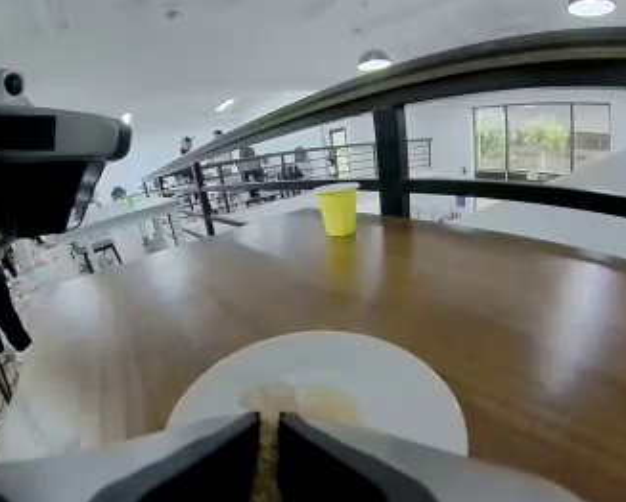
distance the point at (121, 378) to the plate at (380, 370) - 7.7 inches
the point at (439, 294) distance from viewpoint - 10.5 inches
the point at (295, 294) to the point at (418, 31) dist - 245.8 inches
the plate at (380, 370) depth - 6.6 inches
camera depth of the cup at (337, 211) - 18.4 inches
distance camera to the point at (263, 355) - 7.5 inches
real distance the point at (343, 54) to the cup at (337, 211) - 224.7 inches
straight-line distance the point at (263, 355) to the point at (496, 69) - 20.4 inches
